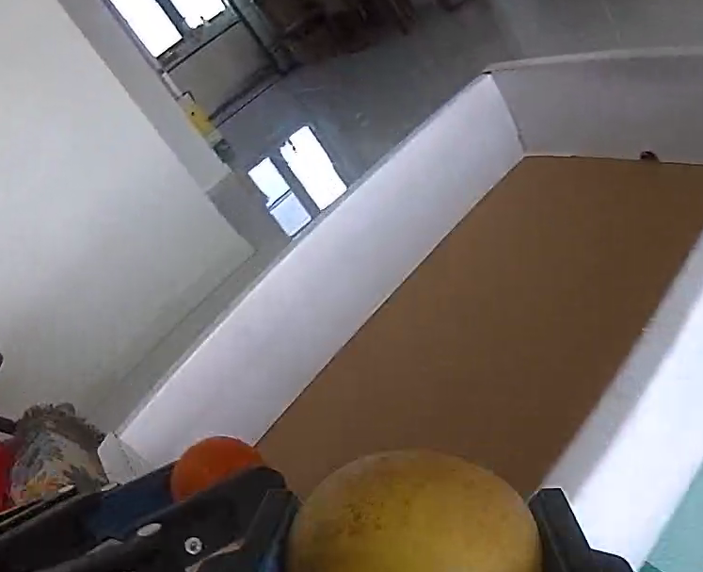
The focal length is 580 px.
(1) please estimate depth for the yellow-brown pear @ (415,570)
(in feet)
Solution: The depth is 0.3 feet.
